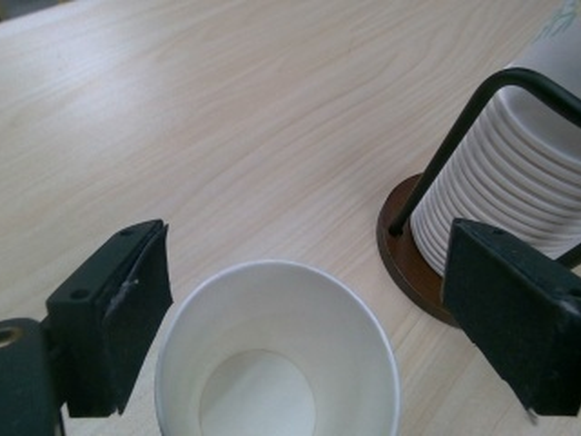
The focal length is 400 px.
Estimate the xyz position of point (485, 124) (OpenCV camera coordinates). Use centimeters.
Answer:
(8.0, -3.9, 16.6)

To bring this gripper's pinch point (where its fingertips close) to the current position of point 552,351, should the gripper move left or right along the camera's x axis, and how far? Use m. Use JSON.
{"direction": "right", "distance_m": 0.040}

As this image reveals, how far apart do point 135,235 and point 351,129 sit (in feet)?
0.773

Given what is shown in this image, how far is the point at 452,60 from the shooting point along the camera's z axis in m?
0.368

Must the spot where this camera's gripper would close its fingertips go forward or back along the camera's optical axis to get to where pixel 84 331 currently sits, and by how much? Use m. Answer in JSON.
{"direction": "back", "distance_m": 0.051}

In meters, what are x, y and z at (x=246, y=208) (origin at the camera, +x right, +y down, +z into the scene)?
(-0.028, -0.006, 0.242)

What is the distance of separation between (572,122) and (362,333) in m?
0.096

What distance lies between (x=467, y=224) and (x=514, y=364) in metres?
0.031

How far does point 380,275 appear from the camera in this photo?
23.2 cm

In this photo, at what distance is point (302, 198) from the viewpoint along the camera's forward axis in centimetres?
25.3

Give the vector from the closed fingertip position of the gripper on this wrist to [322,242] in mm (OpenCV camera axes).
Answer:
(15, 7, 124)

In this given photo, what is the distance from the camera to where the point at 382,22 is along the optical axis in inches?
15.25

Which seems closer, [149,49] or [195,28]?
[149,49]

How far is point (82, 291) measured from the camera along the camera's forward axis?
0.065m

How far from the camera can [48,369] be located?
5.4cm

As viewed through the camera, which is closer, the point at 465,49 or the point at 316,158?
the point at 316,158

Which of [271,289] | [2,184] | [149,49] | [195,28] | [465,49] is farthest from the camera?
[465,49]

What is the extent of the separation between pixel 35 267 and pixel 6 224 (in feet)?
0.115

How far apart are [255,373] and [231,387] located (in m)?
0.013

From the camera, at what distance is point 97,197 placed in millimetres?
230

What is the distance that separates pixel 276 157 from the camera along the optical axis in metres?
0.270

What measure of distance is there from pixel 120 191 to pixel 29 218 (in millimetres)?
52

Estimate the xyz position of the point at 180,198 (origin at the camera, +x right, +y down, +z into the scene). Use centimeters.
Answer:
(-6.8, -1.2, 23.9)

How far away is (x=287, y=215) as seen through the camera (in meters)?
0.245

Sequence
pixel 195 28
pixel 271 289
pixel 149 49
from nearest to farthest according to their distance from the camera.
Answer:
pixel 271 289 → pixel 149 49 → pixel 195 28

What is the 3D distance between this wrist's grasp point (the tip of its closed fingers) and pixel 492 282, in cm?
5.0
